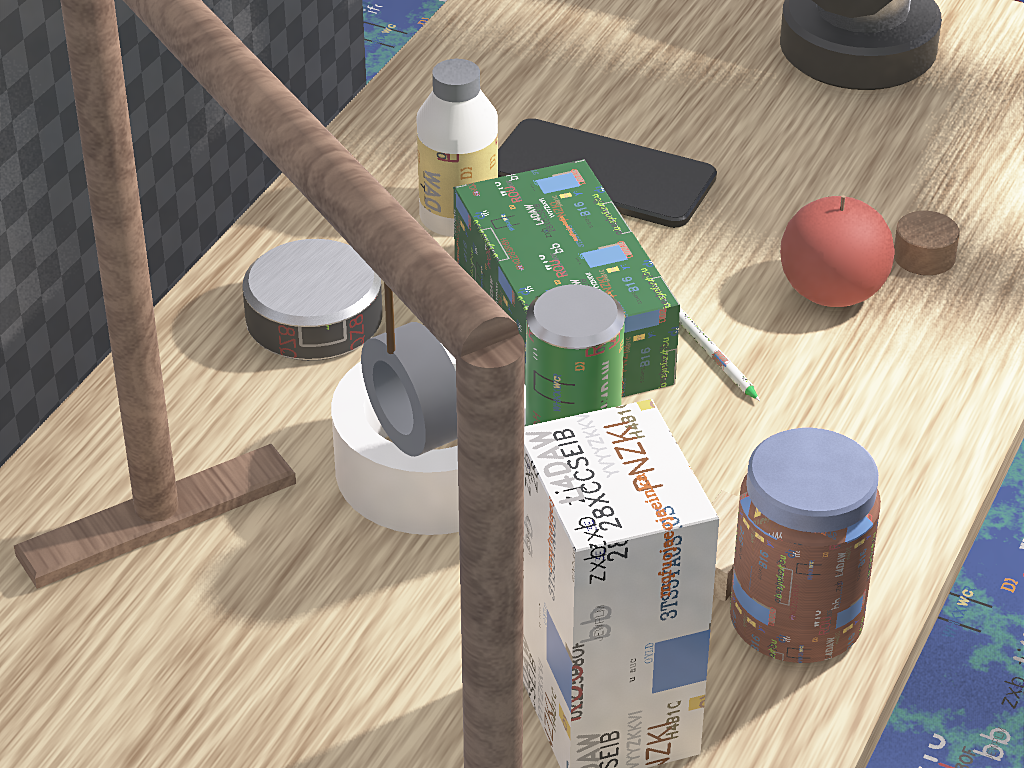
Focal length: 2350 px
**Question:** How far is it from the box at (616,588) over to the phone at (617,168)?
**Answer:** Between the box at (616,588) and the phone at (617,168), the distance is 1.7 feet.

**Question:** How far is the box at (616,588) from me, looking through this camera?
**Answer:** From the lens, the box at (616,588) is about 3.6 feet away.

**Question:** Estimate the distance from the camera to the pen at (717,355).
**Answer:** In camera coordinates, the pen at (717,355) has a depth of 4.7 feet.

